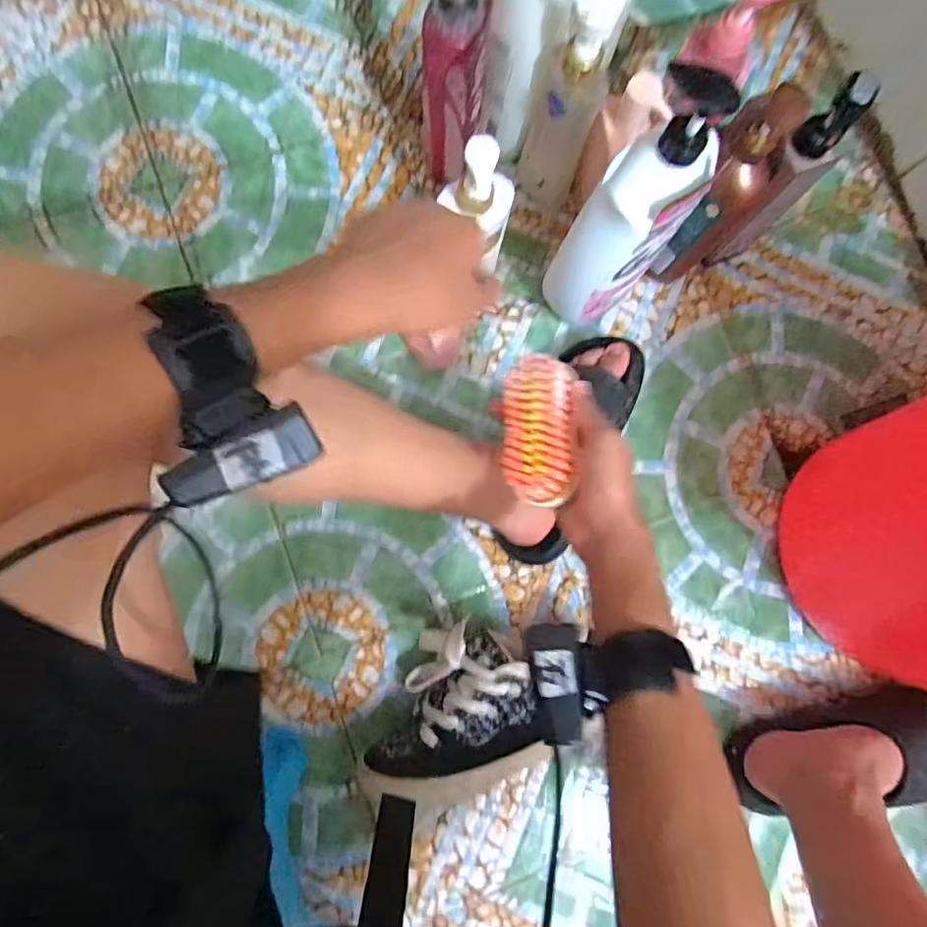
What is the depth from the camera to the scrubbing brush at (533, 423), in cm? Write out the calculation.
Edges: (539, 354), (533, 506)
Actual size parallel to the image plane ≈ 11.9 cm
Apparent size = √((539 - 533)² + (506 - 354)²) = 152 px
Focal length ≈ 580 px
Distance from the camera = focal length × actual size / apparent size = 580 × 11.9 / 152 = 45.4 cm
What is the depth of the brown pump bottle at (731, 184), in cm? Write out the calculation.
Edges: (787, 80), (682, 276)
Actual size parallel to the image plane ≈ 23.3 cm
Apparent size = √((787 - 682)² + (276 - 80)²) = 222 px
Distance from the camera = focal length × actual size / apparent size = 580 × 23.3 / 222 = 60.9 cm
